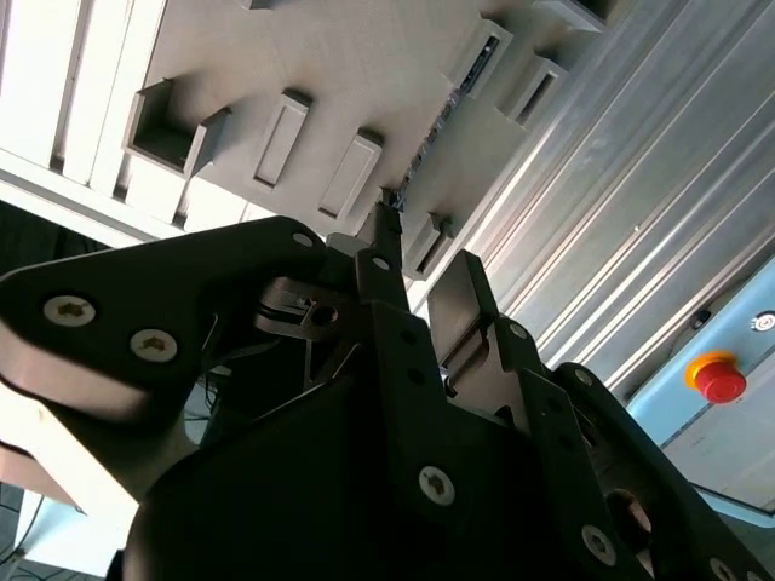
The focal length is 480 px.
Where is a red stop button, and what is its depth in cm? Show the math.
Position in the image: (721, 379)
Edge pixels: (702, 355), (725, 403)
Span in the image = √((725 - 702)² + (403 - 355)²) = 53 px
Real span ≈ 3.6 cm
Distance from the camera = focal length × real span / span in the image = 480 × 3.6 / 53 = 32.6 cm
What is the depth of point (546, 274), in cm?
34.4
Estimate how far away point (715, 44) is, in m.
0.264
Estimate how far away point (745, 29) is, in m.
0.260
